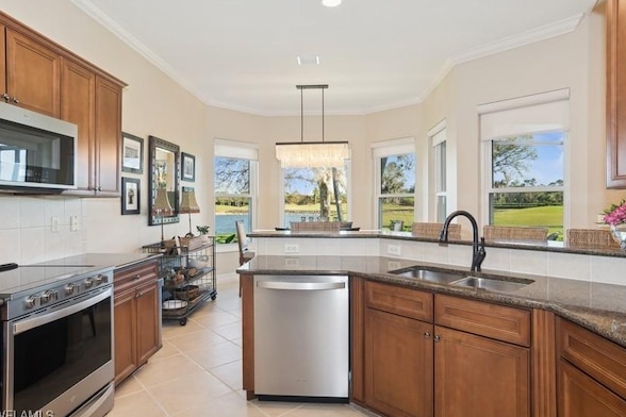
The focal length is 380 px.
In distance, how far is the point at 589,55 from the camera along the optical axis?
3186 millimetres

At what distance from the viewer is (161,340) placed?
3.31m

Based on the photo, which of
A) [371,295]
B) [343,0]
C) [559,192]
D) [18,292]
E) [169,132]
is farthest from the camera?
[169,132]

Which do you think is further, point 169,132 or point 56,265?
point 169,132

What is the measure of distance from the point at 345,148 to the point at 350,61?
1.10m

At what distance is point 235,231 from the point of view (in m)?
6.24

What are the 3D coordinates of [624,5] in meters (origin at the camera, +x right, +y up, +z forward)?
(1.36, 0.88, 1.62)

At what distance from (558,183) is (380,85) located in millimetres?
2570

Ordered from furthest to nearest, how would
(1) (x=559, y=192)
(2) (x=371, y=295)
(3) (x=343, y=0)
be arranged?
(1) (x=559, y=192) > (3) (x=343, y=0) > (2) (x=371, y=295)

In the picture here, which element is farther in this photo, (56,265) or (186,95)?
(186,95)

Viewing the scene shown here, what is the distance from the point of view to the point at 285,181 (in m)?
6.66

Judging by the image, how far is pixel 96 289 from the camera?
2313 millimetres

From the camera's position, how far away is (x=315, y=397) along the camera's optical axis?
8.22 ft

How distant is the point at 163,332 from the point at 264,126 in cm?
379

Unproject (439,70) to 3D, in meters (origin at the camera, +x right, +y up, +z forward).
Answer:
(1.52, 1.66, 4.53)

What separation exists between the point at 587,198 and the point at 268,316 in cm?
286

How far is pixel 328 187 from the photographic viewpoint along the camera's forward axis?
6.63 meters

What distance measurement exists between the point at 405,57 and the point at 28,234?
3761 mm

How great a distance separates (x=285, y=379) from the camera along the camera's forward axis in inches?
98.8

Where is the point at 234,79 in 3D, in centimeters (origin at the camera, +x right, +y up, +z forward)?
(-99, 164, 485)

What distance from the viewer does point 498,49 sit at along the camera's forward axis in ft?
12.2

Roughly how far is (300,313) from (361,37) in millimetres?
2645

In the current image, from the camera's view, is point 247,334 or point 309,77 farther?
point 309,77
